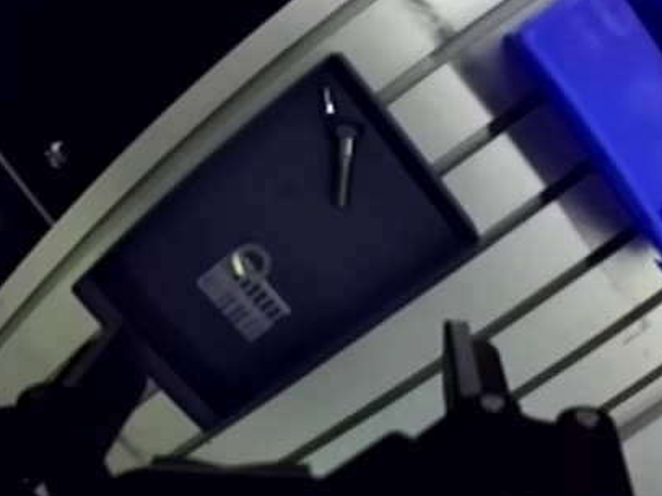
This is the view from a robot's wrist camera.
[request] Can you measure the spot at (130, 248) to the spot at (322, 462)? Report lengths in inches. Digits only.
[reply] 7.7
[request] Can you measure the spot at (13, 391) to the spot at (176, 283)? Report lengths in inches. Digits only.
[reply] 7.1
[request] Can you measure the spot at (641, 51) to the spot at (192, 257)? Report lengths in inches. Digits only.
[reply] 11.3
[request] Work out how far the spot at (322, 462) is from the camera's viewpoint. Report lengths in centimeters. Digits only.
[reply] 41.7
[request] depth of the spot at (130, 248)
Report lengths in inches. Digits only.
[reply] 14.6
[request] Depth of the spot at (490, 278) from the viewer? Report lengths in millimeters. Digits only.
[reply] 360
